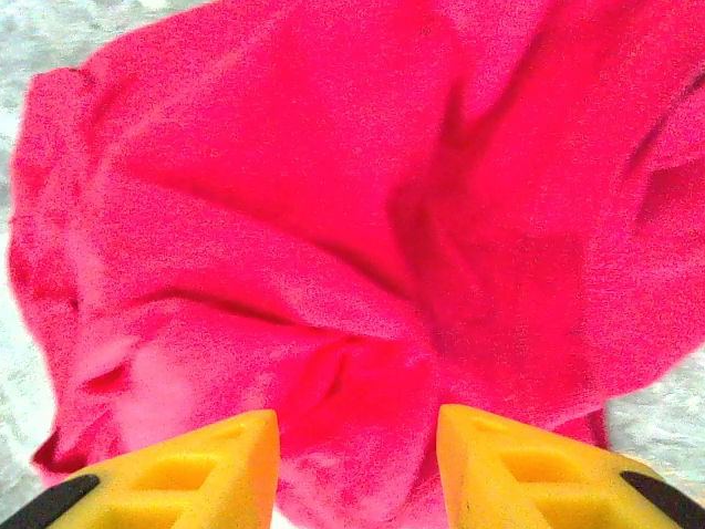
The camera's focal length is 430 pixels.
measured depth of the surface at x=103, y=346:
14.0 cm
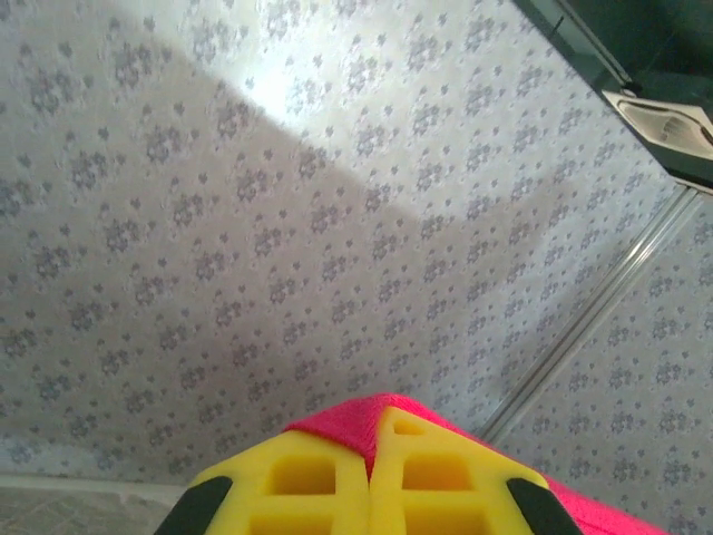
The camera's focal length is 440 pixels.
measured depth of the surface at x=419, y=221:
69.9 cm
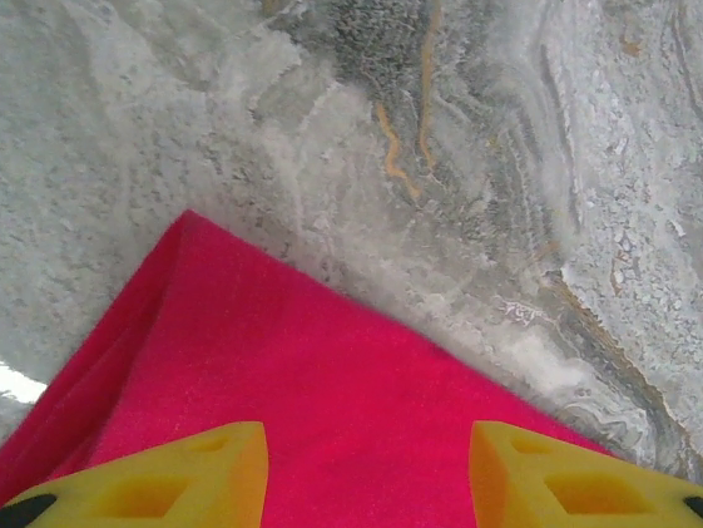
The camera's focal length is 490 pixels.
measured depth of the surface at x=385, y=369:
15.1 cm
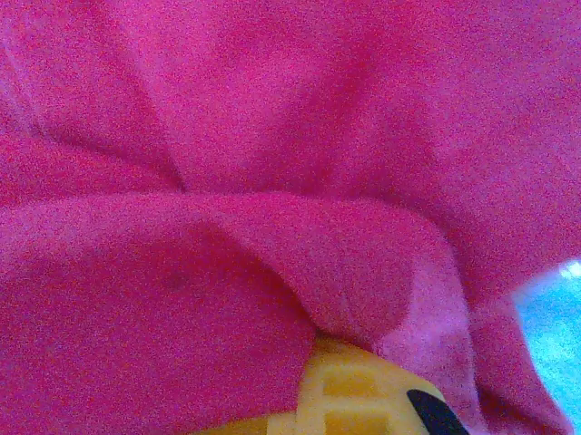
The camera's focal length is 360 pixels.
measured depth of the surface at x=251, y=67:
9.1 cm
